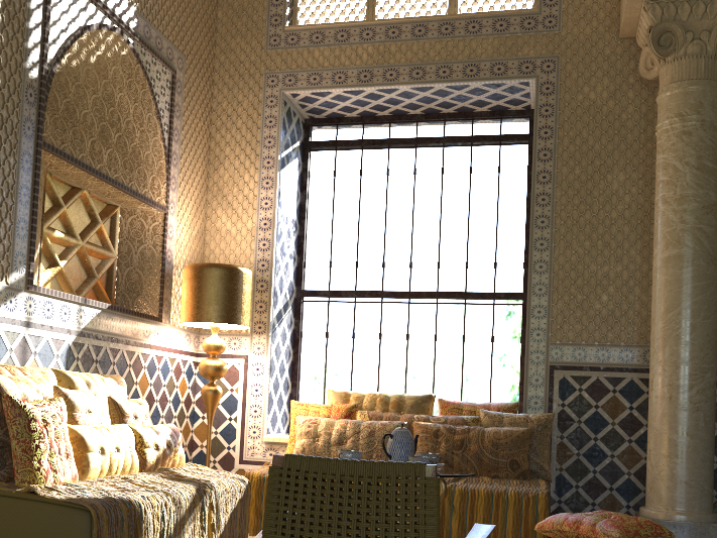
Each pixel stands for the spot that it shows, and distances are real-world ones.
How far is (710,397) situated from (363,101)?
5068 mm

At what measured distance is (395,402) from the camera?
933cm

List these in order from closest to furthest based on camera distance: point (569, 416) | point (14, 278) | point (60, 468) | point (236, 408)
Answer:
point (60, 468)
point (14, 278)
point (569, 416)
point (236, 408)

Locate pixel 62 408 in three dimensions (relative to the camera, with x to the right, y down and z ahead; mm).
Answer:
(-2066, 963, 6054)

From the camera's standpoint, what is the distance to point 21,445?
219 inches

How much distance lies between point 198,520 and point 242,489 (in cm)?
103

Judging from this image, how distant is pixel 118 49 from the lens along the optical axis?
27.4 ft

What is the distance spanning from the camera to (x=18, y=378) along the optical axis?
239 inches

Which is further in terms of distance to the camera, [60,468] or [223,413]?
[223,413]

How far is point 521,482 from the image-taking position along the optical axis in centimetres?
831

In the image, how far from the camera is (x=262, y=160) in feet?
34.0

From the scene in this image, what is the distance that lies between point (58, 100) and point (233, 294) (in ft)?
8.78

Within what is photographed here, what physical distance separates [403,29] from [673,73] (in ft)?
9.78

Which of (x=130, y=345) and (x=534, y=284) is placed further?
(x=534, y=284)

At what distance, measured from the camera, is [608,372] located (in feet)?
30.2

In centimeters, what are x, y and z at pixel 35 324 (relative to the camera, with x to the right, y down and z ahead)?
(-255, 43, 692)

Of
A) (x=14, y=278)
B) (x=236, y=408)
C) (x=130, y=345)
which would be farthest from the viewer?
(x=236, y=408)

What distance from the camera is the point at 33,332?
6.89 m

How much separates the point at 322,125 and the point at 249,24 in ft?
4.91

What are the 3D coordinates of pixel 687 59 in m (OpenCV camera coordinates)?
(3.00, -1.90, 8.64)

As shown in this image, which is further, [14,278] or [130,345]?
[130,345]

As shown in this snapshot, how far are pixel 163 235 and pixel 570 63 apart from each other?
4624 millimetres

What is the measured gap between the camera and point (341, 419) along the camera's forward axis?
913 centimetres
